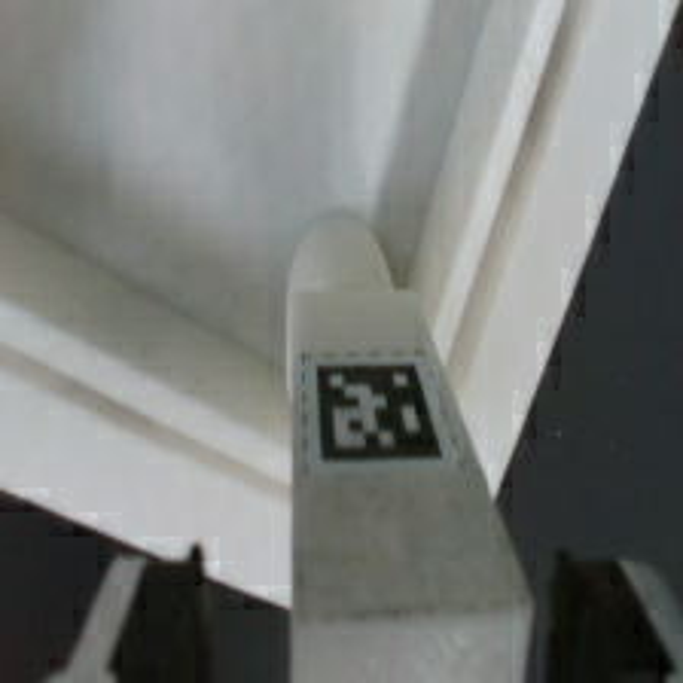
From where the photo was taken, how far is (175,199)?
13.8 centimetres

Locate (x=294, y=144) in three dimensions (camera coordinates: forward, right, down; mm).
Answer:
(139, -15, -31)

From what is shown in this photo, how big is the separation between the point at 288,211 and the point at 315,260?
0.056ft

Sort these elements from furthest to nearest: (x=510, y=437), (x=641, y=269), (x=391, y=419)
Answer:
(x=641, y=269) > (x=510, y=437) > (x=391, y=419)

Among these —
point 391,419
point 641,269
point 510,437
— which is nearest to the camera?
point 391,419

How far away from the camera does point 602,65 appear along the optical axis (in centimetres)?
11.6

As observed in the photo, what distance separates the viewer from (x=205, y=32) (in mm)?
129

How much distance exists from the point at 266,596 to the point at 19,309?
7.6 centimetres

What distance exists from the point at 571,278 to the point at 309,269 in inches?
2.76

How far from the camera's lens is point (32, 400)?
0.384 ft

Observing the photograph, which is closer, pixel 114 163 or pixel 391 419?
pixel 391 419

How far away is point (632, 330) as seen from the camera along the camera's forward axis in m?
0.170

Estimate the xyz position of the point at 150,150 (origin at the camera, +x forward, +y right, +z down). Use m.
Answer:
(0.134, -0.054, -0.029)

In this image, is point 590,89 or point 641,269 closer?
point 590,89

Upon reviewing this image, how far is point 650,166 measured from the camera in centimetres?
15.5

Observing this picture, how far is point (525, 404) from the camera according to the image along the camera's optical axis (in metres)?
0.137

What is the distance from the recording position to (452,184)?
138mm

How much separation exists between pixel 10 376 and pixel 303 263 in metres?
0.073

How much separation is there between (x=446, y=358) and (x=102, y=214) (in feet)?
0.324

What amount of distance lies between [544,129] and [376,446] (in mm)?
72

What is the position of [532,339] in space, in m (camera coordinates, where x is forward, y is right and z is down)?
(0.132, 0.051, 0.001)

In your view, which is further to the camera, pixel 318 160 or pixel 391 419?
pixel 318 160

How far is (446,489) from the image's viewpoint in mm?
71
